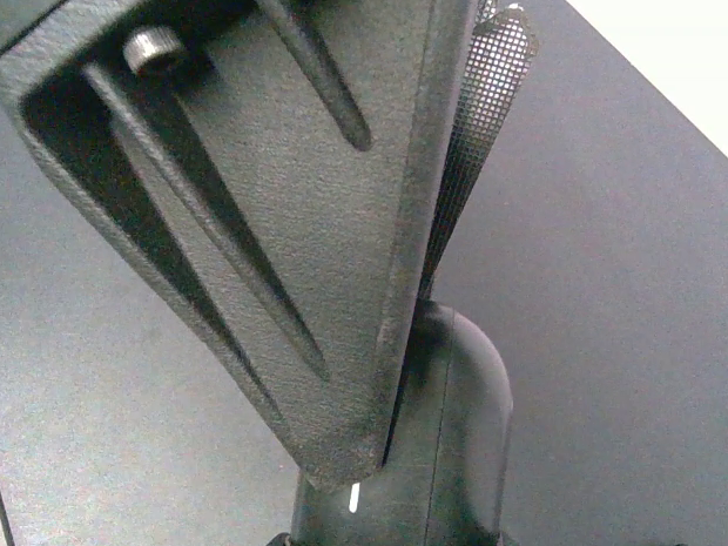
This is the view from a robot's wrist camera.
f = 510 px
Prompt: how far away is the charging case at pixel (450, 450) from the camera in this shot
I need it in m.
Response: approx. 0.090m

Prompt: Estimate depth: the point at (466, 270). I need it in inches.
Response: approx. 16.0in

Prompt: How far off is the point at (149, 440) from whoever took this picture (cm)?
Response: approx. 30.2cm

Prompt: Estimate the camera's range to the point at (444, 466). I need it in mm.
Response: approx. 89mm

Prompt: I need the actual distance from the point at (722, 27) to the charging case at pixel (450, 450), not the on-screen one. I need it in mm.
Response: approx. 642mm

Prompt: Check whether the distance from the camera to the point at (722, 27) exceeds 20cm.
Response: yes

